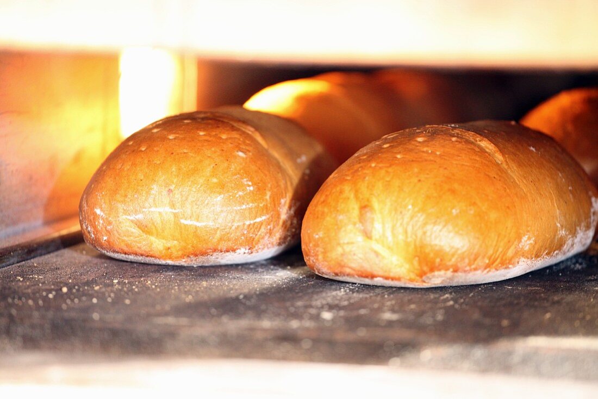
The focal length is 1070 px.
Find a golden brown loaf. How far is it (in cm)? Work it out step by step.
Location: (205, 189)
Edges: (79, 214), (332, 162)
Apparent span = √((332 − 79)² + (214 − 162)²) = 258 px
Real span ≈ 17.0 cm
Depth = focal length × real span / apparent span = 1070 × 17.0 / 258 = 70.5 cm
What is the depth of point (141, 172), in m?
0.70
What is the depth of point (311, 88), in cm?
95.9
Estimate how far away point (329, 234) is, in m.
0.66
